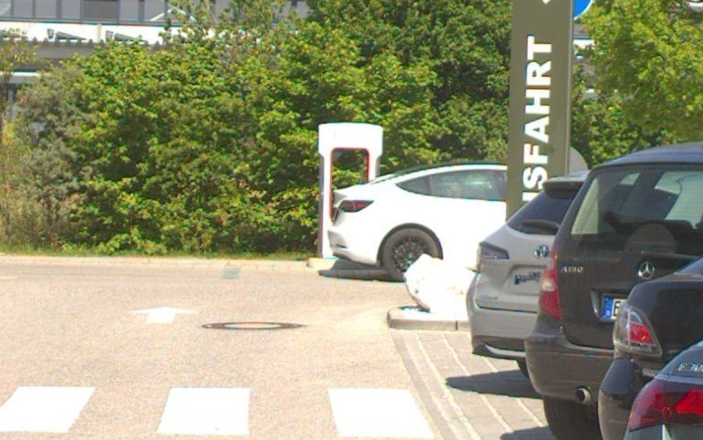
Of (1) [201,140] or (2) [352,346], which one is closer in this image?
(2) [352,346]

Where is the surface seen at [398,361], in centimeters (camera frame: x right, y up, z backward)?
(32, -96, -2139)

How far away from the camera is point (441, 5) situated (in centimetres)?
4413

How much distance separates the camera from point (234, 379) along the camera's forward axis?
66.3 ft

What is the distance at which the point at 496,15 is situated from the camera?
144ft

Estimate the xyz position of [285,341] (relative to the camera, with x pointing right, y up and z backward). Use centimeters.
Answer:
(-48, -89, -2307)

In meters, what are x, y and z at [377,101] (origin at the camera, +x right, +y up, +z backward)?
(0.34, 1.54, -41.05)

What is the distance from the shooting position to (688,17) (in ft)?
87.4

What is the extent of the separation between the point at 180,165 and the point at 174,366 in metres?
20.4

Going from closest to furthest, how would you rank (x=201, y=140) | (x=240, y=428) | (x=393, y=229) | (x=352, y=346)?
(x=240, y=428)
(x=352, y=346)
(x=393, y=229)
(x=201, y=140)

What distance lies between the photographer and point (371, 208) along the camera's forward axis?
37489 mm

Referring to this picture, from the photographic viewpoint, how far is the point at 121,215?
41756 mm

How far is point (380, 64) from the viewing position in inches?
1755

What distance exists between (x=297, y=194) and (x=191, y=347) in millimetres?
19723

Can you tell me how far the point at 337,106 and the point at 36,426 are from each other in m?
24.8

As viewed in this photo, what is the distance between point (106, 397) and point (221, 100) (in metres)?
22.5

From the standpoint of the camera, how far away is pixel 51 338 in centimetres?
2322

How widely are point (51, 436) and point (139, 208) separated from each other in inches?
983

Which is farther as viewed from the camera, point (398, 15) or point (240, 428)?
point (398, 15)

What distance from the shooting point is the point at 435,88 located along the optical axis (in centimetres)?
4188

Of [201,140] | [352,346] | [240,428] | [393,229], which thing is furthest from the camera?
[201,140]

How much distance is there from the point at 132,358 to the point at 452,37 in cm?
2268

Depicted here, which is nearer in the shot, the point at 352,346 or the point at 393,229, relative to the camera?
the point at 352,346
